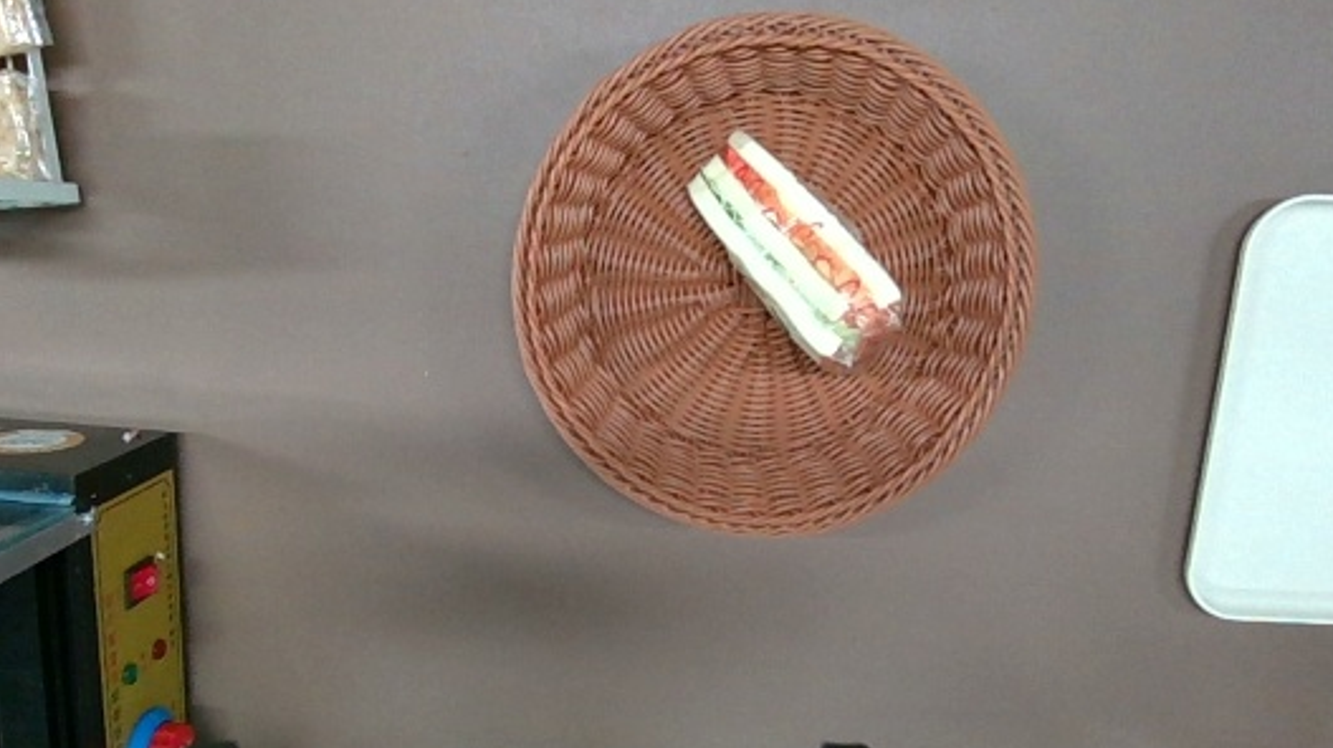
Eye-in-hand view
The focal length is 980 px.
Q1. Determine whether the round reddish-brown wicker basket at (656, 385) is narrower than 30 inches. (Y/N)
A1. Y

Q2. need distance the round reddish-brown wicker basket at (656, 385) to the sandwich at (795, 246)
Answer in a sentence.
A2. The vector from the round reddish-brown wicker basket at (656, 385) to the sandwich at (795, 246) has a length of 5.5 inches.

